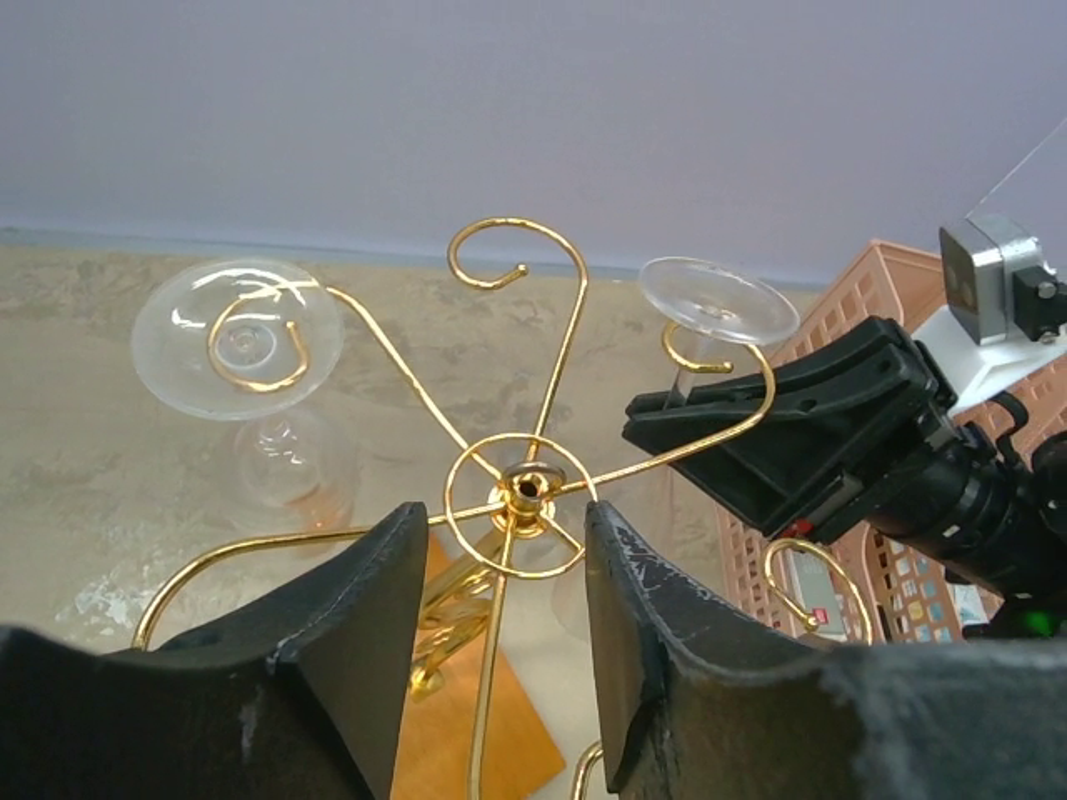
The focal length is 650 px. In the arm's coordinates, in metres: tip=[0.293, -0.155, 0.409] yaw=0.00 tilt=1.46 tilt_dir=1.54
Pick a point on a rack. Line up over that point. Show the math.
Rack: at (525, 487)
Going straight down, the gripper lands at: (386, 753)
Gap right in the image ≈ 0.020 m
Gap up in the image ≈ 0.043 m
Image right, in the arm's axes = (cos(yaw), sin(yaw)) = (cos(0.00), sin(0.00)) = (1.000, 0.000)
Image up, in the arm's axes = (-sin(yaw), cos(yaw)) = (0.000, 1.000)
Move = gap right × image right + gap up × image up = 0.020 × (1.000, 0.000) + 0.043 × (0.000, 1.000) = (0.020, 0.043) m
New position = tip + move = (0.293, -0.155) + (0.020, 0.043) = (0.313, -0.112) m
Length of the move = √(0.020² + 0.043²) = 0.047 m
Lined up before moving (within 0.02 m)? 0.047 ≥ 0.02, so no
